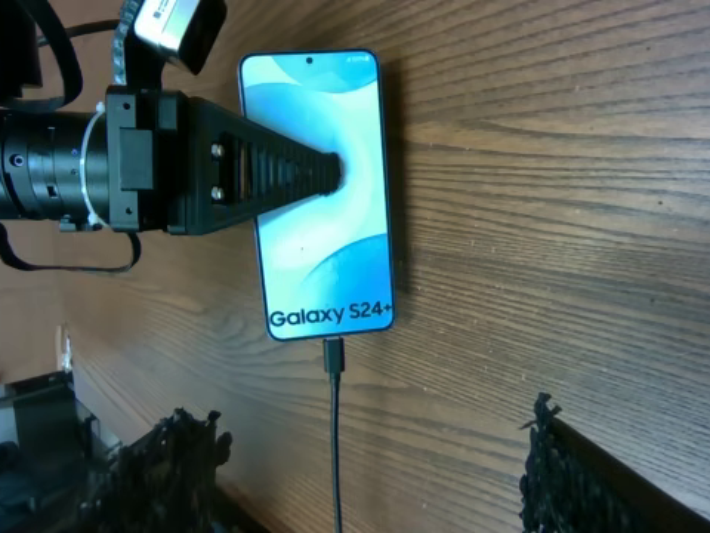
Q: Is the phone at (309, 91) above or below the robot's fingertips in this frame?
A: Above.
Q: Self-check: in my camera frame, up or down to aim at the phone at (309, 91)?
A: Up.
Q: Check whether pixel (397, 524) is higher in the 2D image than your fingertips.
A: No.
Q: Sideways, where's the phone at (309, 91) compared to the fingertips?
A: 3.6 centimetres to the left.
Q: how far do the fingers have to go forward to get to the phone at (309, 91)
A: Roughly 19.8 centimetres.
